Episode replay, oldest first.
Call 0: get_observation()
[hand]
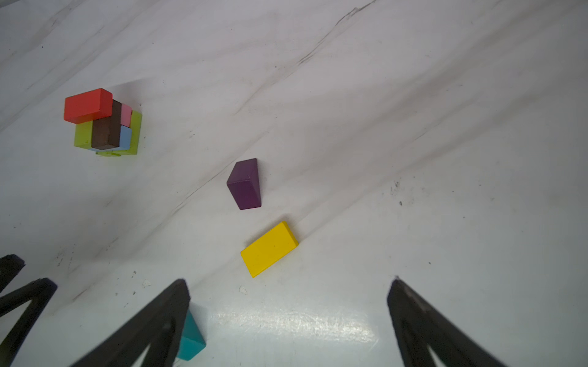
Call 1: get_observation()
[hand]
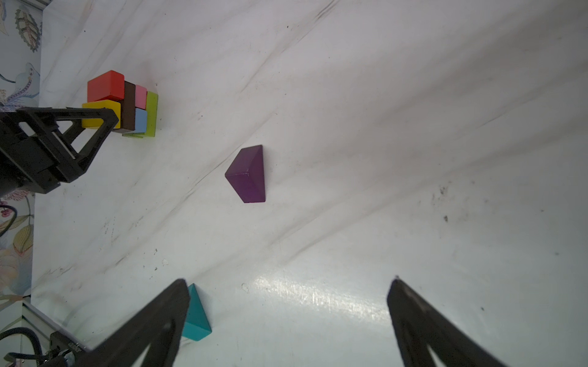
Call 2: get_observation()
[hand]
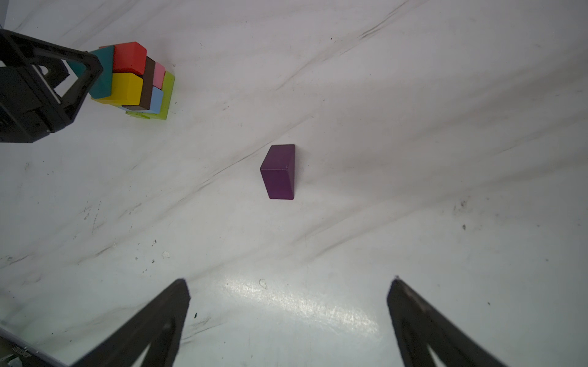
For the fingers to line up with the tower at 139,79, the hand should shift 0.17 metres left.
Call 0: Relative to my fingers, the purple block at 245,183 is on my left.
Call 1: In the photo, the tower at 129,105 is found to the left of the gripper.
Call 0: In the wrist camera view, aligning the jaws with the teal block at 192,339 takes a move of 0.11 metres left and 0.17 metres down.
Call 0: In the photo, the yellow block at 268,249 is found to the left of the gripper.
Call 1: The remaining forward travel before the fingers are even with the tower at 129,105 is 0.22 metres.
